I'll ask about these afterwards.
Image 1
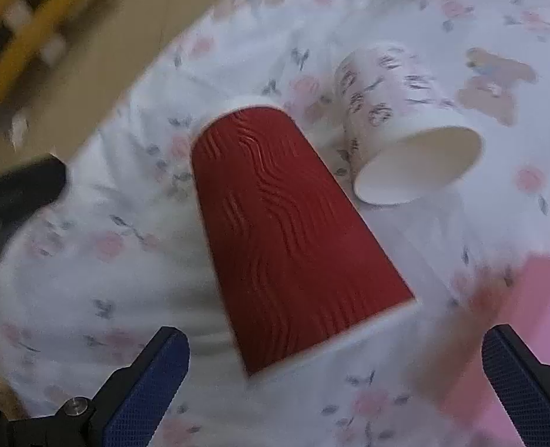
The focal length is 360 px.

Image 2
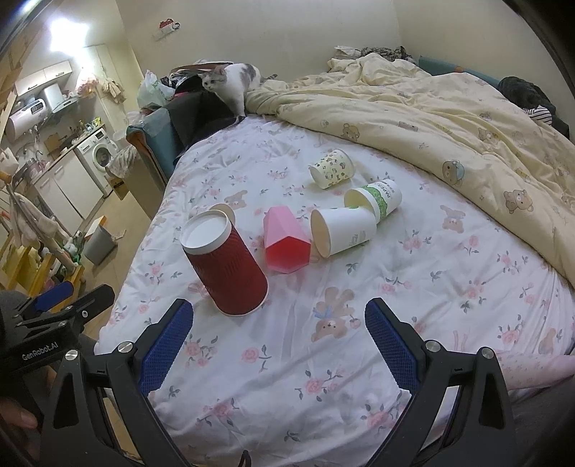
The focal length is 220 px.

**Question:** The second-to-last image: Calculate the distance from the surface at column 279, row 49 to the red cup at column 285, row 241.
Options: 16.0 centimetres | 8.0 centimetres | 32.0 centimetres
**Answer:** 16.0 centimetres

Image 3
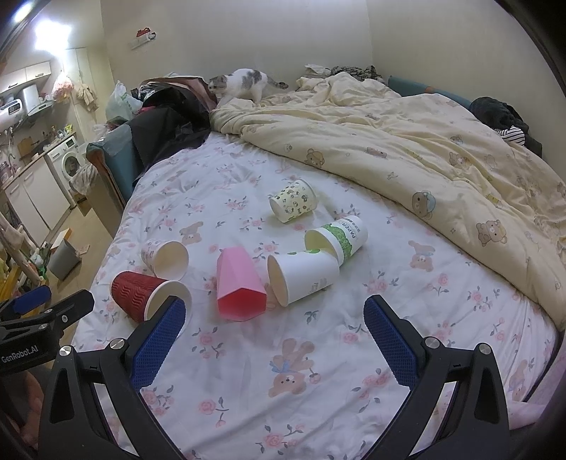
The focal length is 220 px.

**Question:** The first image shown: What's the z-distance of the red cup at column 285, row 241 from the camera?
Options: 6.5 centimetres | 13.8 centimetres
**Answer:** 13.8 centimetres

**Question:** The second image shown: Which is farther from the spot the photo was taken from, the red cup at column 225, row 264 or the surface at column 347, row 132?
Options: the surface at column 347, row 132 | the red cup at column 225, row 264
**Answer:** the surface at column 347, row 132

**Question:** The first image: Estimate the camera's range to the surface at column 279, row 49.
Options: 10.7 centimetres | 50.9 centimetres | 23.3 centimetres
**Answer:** 23.3 centimetres

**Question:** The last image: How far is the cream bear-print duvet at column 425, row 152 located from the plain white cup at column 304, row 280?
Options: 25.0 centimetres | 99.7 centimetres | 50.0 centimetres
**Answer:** 50.0 centimetres

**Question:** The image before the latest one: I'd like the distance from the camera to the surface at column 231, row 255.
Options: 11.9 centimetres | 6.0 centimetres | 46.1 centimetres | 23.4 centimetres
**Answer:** 23.4 centimetres

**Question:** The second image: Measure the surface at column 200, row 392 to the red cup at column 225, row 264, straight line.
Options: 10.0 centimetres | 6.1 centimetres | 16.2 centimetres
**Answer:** 16.2 centimetres

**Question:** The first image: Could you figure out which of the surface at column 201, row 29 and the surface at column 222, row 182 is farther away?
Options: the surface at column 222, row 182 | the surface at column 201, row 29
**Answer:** the surface at column 201, row 29

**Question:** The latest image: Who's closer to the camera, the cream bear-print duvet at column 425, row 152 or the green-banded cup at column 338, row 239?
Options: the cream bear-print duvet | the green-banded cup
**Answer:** the green-banded cup

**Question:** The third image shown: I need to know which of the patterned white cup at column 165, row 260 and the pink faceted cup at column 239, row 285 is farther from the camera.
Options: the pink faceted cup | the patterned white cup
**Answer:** the patterned white cup

